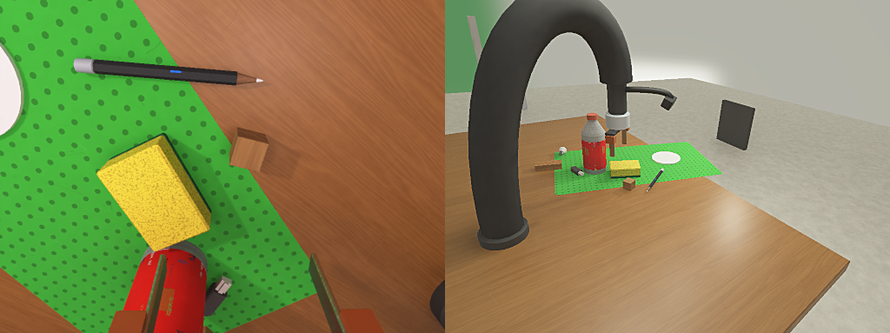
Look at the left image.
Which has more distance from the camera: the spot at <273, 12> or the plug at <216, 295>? The plug at <216, 295>
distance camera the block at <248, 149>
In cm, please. 22.2cm
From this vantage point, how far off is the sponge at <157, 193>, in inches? 9.1in
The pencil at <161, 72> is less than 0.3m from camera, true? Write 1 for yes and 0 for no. 1
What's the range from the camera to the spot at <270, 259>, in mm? 299mm
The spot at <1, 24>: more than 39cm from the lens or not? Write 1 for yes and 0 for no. 0
